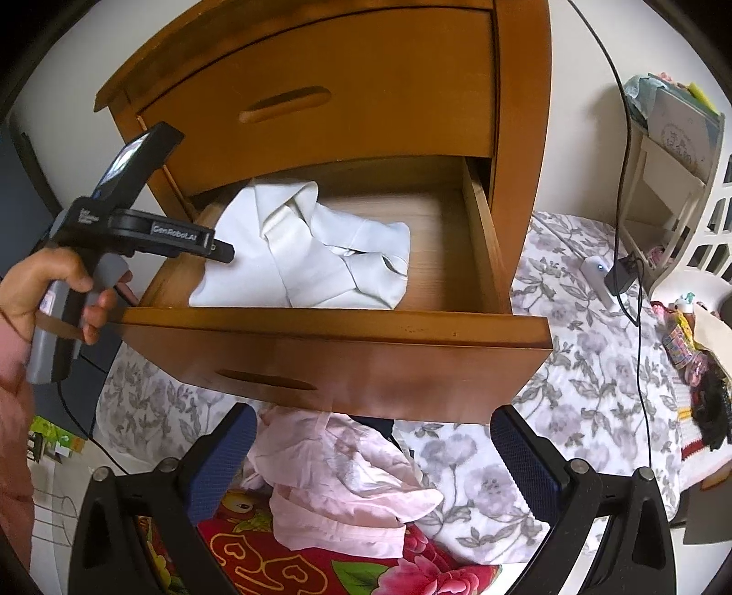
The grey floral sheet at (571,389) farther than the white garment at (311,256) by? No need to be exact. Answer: 4 centimetres
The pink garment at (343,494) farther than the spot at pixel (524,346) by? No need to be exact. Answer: 8 centimetres
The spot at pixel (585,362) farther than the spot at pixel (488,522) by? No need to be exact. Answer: 9 centimetres
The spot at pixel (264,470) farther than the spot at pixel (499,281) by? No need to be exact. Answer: 3 centimetres
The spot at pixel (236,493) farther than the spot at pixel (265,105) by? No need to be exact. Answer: 5 centimetres
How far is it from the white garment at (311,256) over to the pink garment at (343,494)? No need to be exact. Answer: 23 centimetres
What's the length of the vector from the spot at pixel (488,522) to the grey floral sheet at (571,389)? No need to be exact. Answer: 22 centimetres
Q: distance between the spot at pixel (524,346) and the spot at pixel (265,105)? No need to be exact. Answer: 29 centimetres
